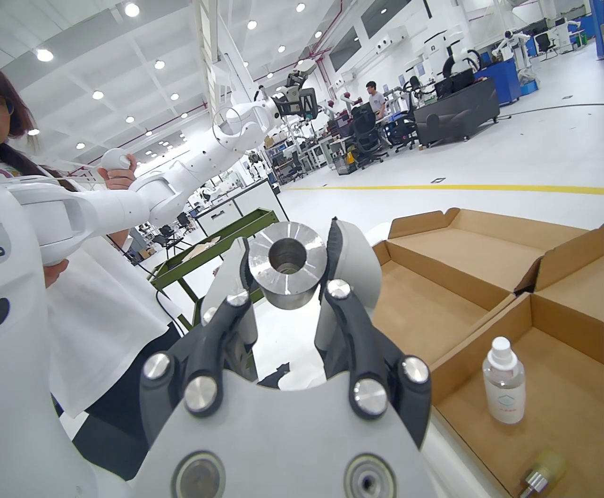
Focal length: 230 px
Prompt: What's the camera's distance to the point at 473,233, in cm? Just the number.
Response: 54.0

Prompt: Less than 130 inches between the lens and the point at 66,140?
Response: No.

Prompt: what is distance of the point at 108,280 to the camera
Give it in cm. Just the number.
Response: 56.6

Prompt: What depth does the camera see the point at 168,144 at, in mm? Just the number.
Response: 6770

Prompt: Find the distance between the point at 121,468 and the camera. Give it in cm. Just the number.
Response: 59.9

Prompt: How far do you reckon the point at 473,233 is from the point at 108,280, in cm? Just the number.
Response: 92.8

